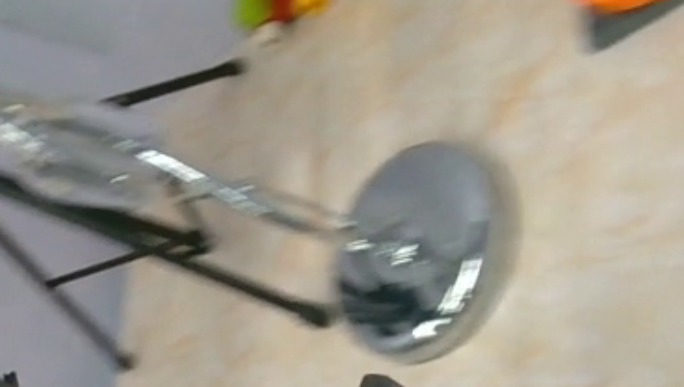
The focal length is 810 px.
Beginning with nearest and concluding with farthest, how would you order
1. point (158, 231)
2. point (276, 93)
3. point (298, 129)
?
point (158, 231), point (298, 129), point (276, 93)

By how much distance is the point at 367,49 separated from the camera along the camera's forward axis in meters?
0.684

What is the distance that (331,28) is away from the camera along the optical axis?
29.04 inches

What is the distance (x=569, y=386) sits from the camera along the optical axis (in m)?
0.433

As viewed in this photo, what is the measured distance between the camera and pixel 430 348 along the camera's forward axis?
507 mm

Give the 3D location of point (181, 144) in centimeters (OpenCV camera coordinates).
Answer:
(-18.9, -5.7, 93.5)

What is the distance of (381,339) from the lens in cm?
53.3

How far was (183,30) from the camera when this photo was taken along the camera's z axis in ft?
2.866

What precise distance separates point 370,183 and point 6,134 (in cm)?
27.1

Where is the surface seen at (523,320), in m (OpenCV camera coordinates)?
(0.099, 0.073, 0.469)

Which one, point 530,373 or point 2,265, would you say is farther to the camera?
point 2,265

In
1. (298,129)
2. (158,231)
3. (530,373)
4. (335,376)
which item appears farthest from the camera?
(298,129)

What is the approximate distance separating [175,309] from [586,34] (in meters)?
0.492

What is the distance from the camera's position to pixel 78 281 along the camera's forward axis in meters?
0.951

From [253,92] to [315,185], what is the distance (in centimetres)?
18.1

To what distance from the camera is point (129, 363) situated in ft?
2.837

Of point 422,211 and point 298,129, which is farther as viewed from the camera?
point 298,129

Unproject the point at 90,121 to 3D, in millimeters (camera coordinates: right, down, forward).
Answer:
(-134, -38, 418)

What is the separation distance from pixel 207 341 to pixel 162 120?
1.169 feet

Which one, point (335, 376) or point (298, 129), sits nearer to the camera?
point (335, 376)

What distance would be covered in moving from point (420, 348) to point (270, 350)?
18.6 cm

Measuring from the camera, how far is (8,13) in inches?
33.11

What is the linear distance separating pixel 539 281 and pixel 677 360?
0.093 metres
